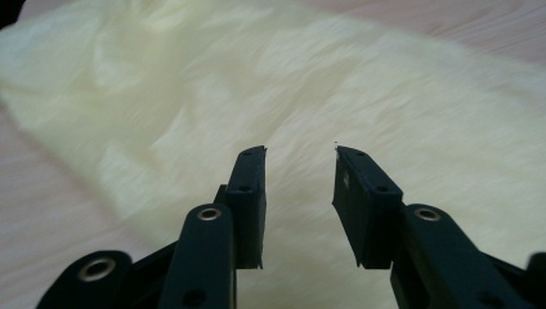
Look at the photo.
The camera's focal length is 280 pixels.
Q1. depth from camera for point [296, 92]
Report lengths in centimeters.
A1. 22.2 centimeters.

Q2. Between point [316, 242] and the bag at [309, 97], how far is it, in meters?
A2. 0.113 meters.

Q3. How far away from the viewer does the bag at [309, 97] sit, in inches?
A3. 8.6 inches.

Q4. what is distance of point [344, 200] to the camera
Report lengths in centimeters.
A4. 9.2 centimeters.

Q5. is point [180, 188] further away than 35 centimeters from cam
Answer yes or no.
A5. No.

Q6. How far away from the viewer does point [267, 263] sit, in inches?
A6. 5.9 inches.

